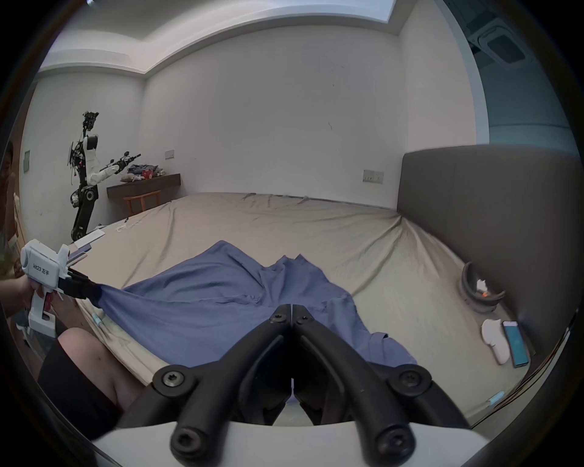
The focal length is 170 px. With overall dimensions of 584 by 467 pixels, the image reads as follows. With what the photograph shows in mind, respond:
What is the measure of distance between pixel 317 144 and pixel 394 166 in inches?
26.20

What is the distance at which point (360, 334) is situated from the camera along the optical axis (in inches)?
9.80

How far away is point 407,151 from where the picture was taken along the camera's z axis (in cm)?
112.4

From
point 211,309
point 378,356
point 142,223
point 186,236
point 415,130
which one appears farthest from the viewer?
point 415,130

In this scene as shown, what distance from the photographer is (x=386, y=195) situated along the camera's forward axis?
1.304 metres

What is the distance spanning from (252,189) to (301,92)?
98.6cm

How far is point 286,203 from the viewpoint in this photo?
47.95 inches

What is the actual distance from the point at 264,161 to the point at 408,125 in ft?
4.271

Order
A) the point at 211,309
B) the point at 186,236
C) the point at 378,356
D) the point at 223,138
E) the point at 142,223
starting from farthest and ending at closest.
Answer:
the point at 223,138 → the point at 142,223 → the point at 186,236 → the point at 211,309 → the point at 378,356

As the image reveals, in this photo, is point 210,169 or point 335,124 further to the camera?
point 210,169

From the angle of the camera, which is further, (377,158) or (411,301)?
(377,158)

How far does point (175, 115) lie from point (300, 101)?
4.779ft

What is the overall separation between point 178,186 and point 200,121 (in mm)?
772

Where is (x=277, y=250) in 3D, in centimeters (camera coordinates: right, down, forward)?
(-4.8, 5.6, 57.3)

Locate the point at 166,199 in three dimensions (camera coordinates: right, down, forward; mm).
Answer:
(-1505, -407, 1692)

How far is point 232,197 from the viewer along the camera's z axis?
4.551 feet

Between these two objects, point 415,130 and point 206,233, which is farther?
point 415,130

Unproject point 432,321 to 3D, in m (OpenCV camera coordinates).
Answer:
(0.313, 0.195, 0.268)

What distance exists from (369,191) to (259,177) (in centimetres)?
96.8

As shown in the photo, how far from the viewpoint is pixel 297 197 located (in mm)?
1425

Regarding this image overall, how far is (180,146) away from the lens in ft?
4.970

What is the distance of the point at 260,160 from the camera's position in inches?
56.21

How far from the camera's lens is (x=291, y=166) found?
1.398 metres
